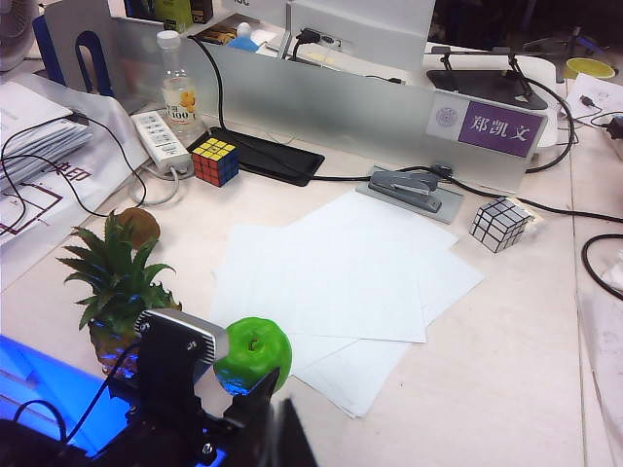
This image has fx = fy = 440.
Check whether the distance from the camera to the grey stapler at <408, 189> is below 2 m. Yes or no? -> Yes.
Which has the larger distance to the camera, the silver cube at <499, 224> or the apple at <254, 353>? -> The silver cube.
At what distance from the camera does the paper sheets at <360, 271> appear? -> Approximately 0.682 m.
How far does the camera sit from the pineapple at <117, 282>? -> Approximately 0.412 m.
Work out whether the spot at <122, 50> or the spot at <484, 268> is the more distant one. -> The spot at <122, 50>.
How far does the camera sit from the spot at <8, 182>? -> Approximately 0.725 m.
